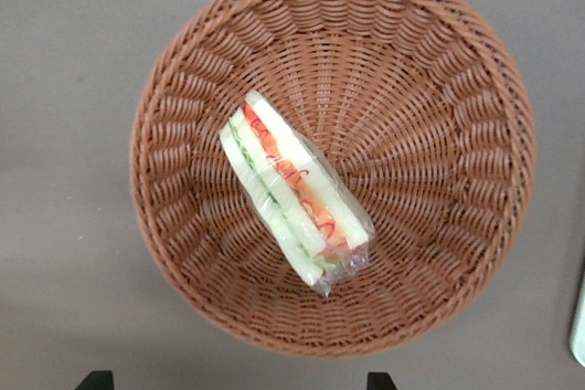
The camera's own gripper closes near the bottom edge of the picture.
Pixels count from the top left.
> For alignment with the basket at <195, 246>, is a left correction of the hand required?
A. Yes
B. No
A.
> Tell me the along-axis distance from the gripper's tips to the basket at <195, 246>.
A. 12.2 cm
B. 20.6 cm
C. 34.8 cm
B.
